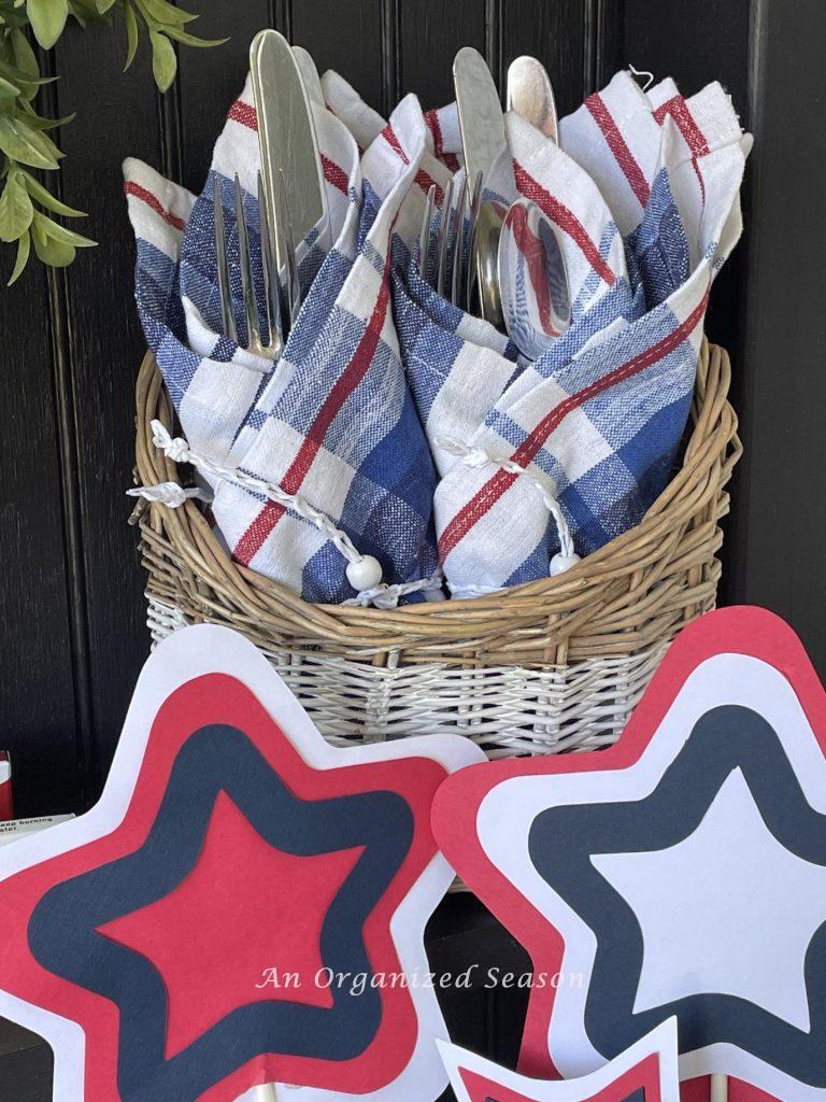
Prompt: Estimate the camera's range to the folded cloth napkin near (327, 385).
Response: 688 millimetres

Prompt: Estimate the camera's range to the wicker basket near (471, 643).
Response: 682 millimetres

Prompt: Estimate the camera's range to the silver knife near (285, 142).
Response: 698 millimetres

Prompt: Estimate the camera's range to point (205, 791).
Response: 641 millimetres

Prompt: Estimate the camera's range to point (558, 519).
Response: 692 millimetres

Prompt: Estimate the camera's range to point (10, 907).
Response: 614 millimetres

